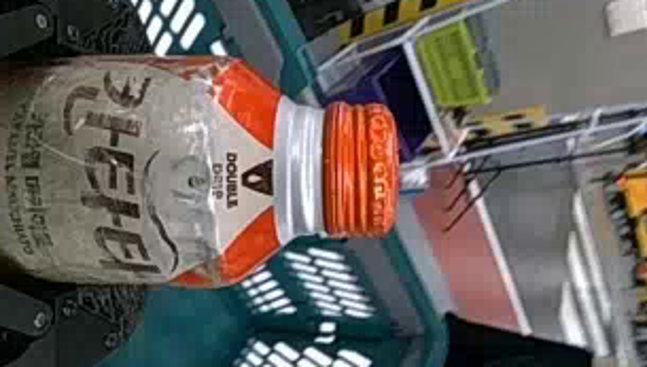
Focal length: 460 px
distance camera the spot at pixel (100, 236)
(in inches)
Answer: 4.8 inches.
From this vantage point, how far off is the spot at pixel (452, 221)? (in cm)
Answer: 300.6 centimetres.
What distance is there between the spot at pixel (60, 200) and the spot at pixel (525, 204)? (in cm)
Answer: 331.9 centimetres.
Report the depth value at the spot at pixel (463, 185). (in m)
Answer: 2.953 metres.
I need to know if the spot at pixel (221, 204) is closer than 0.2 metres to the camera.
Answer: Yes.
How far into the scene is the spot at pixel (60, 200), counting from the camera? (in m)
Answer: 0.121 metres.
